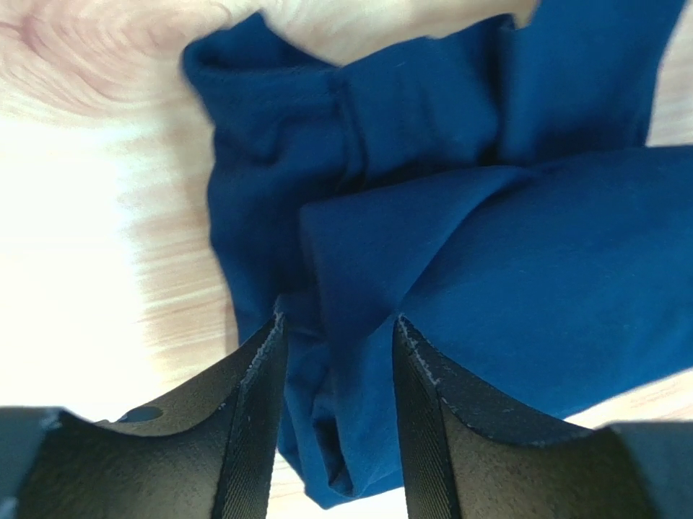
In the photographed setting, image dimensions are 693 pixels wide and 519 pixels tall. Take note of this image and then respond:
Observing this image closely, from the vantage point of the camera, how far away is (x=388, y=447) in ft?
0.498

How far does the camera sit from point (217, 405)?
7.7 cm

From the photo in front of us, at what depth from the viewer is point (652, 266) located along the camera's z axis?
6.15 inches

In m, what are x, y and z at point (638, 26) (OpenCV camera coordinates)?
(0.113, -0.090, 0.181)

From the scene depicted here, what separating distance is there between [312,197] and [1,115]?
10.1 cm

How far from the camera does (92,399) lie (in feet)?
0.599

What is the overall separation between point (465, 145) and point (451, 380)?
106mm

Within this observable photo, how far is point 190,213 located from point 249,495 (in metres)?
0.113

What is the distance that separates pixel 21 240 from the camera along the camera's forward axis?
15.6 centimetres

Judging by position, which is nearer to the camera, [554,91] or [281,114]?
[281,114]

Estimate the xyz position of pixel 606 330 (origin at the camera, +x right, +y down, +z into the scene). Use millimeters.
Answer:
(90, 25, 163)

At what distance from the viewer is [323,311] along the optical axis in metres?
0.138

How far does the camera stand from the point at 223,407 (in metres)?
0.076

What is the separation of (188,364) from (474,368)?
0.113 m

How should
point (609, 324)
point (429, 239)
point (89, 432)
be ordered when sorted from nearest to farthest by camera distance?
point (89, 432)
point (429, 239)
point (609, 324)

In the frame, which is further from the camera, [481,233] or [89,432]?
[481,233]

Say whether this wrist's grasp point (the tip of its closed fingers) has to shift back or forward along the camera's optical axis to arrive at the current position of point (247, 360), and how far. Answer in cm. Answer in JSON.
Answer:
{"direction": "back", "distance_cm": 4.7}

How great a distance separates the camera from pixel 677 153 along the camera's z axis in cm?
15.8

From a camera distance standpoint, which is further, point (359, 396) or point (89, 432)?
point (359, 396)

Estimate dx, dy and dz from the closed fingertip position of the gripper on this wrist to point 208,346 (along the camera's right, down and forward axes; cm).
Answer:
(-5.4, 1.5, 4.1)

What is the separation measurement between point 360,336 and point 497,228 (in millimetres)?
56

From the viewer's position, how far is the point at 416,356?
4.18 inches

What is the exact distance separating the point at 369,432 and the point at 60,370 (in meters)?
0.120

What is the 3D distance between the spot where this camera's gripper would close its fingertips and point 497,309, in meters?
0.052

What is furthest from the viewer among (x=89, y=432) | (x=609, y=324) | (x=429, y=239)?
(x=609, y=324)

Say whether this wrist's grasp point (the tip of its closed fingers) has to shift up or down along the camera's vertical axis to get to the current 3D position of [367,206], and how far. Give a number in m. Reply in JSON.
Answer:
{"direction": "up", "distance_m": 0.037}

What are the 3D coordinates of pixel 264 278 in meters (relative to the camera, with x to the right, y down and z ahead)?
(-0.030, 0.007, 0.169)
